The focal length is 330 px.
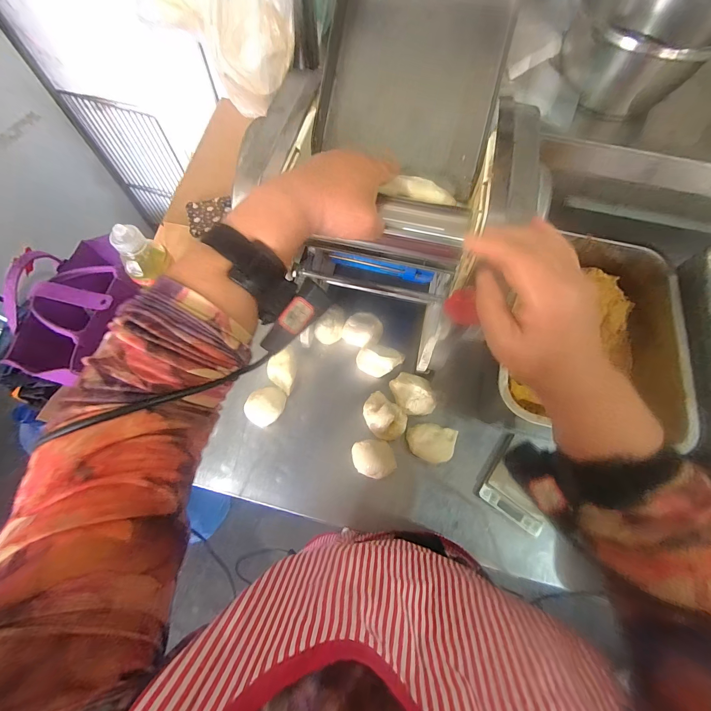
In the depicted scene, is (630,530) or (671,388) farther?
(671,388)

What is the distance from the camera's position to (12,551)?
0.539 ft

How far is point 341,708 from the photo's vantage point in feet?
0.564

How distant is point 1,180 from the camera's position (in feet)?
2.672

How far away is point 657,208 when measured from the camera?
78.1cm

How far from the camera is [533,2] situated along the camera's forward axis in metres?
0.520

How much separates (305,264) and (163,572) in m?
0.398

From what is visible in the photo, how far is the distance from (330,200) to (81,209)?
1213 mm

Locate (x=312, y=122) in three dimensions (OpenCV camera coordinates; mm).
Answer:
(-45, -242, 343)

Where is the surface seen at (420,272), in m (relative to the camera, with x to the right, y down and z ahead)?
(0.106, -0.136, 0.538)

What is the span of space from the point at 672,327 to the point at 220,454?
74.4cm

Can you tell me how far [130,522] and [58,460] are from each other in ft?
0.187

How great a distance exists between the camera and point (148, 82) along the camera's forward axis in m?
0.826

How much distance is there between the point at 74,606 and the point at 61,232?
1259mm

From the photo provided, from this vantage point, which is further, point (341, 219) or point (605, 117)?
point (605, 117)

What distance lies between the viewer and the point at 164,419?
21.6 centimetres

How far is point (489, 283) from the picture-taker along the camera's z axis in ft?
0.793

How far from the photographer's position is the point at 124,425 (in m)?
0.205

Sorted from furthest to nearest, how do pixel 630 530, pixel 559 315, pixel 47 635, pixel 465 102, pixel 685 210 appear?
pixel 685 210, pixel 465 102, pixel 630 530, pixel 559 315, pixel 47 635

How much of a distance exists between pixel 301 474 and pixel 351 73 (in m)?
0.564

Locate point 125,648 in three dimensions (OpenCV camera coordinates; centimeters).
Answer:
(-11.1, 14.1, 15.9)

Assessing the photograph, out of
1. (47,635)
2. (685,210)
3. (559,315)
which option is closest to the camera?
(47,635)

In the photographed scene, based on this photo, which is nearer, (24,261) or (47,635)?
(47,635)
